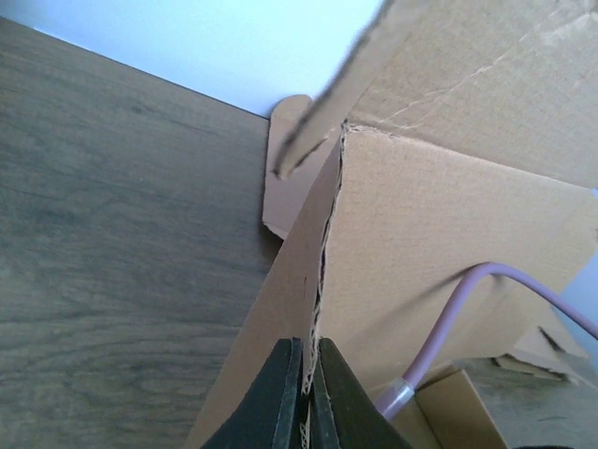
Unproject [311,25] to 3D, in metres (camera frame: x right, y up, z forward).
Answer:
(0.012, 0.288, 0.519)

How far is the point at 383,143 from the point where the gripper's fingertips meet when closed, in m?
0.06

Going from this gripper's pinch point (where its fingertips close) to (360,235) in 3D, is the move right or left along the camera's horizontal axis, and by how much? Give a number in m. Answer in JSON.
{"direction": "right", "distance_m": 0.019}

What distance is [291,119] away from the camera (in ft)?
1.97

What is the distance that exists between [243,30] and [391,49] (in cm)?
49.3

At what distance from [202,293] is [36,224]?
13.9 centimetres

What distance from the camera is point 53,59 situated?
418 millimetres

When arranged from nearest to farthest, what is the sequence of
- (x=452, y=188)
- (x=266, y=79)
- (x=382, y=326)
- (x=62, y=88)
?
(x=452, y=188) < (x=382, y=326) < (x=62, y=88) < (x=266, y=79)

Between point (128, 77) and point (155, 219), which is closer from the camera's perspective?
point (155, 219)

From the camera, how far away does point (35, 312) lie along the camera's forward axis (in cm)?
24.4

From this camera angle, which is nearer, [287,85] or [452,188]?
[452,188]

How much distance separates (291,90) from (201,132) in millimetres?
191

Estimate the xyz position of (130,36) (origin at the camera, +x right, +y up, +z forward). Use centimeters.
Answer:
(-23.1, 25.5, 48.5)

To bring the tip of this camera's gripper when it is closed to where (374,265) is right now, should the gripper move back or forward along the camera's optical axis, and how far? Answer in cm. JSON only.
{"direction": "forward", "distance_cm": 4.8}

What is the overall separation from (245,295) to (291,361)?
10.65 inches

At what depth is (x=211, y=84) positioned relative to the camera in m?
0.56

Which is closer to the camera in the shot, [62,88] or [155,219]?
[155,219]

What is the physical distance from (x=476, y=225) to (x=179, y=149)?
14.08 inches

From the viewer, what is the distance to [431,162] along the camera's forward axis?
11.8 cm

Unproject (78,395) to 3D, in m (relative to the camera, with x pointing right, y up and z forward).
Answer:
(-0.141, -0.105, 0.227)

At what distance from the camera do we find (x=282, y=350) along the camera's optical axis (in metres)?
0.08

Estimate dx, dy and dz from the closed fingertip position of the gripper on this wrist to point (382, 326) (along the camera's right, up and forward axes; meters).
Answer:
(0.040, -0.016, 0.090)

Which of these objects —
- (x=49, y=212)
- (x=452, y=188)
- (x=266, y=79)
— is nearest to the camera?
(x=452, y=188)

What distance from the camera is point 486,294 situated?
230mm

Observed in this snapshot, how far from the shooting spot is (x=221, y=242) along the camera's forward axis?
1.210ft

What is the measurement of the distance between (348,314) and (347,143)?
88 mm

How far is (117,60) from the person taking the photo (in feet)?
1.66
